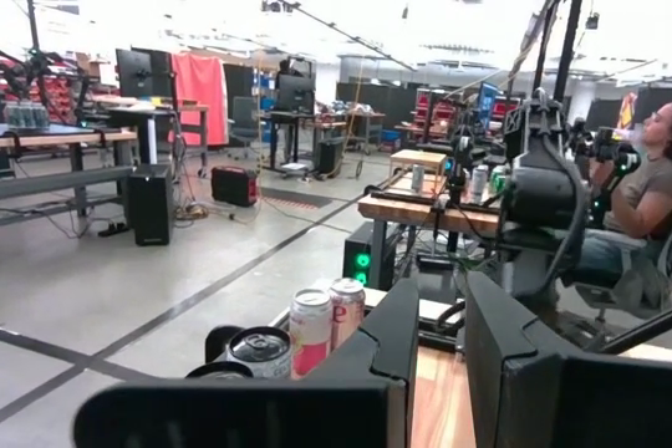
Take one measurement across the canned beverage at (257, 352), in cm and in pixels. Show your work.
Real span: about 5.4 cm
Edge pixels: (227, 352), (290, 352)
Span in pixels = 290 - 227 = 63 px
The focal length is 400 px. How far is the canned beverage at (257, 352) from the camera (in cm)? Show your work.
Distance from the camera = focal length * real span / span in pixels = 400 * 5.4 / 63 = 34.3 cm
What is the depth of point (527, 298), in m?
0.376
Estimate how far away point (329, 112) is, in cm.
545.6
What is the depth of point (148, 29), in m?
4.885
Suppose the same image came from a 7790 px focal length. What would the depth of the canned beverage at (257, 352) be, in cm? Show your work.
Distance from the camera = focal length * real span / span in pixels = 7790 * 5.4 / 63 = 667.7 cm
